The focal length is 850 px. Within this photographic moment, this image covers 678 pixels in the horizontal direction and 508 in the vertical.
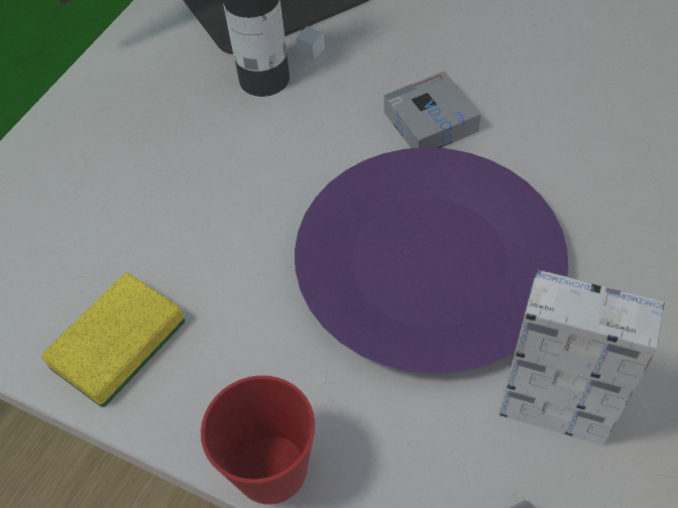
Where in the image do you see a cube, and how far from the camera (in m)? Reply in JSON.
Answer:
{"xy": [310, 42], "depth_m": 0.996}

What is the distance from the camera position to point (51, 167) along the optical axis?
936 mm

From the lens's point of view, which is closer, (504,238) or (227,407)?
(227,407)

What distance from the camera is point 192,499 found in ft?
4.970

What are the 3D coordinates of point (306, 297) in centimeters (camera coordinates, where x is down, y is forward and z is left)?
(4.2, 80.2, 3.1)

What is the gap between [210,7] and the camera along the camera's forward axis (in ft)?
3.479

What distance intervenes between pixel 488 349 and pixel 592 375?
0.463 ft

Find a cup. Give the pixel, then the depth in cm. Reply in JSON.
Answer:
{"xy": [260, 436], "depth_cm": 74.0}

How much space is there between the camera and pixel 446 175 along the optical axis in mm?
889

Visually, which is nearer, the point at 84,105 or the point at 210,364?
the point at 210,364

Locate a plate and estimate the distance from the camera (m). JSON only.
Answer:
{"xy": [426, 258], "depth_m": 0.841}

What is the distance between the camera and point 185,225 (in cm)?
88.3

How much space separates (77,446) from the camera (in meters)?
1.583

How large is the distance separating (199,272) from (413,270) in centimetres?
21.3

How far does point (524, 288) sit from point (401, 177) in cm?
18.0

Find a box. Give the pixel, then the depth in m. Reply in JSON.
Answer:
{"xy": [579, 356], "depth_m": 0.621}

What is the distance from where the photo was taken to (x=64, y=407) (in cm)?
77.3

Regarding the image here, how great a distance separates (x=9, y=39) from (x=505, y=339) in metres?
0.970

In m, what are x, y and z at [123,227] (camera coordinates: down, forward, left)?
(-0.028, 0.885, 0.223)

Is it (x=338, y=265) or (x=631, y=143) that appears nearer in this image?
(x=338, y=265)

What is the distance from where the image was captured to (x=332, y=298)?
80.8 cm
